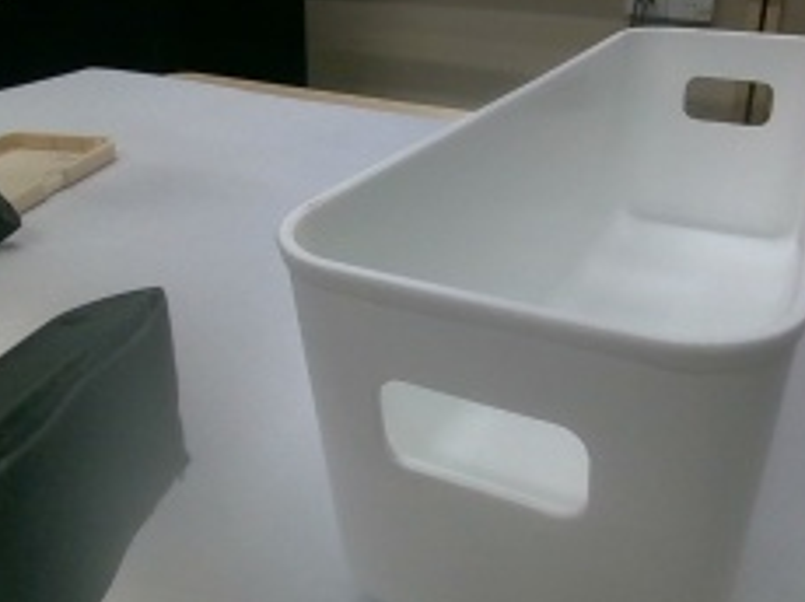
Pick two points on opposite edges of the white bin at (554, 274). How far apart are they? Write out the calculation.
Actual size ≈ 8.5 cm
Opposite edges: (296, 300), (784, 371)
Size in pixels = √((784 − 296)² + (371 − 300)²) = 493 px
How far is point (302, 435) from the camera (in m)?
0.243
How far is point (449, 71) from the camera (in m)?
1.741
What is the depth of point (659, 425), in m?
0.119
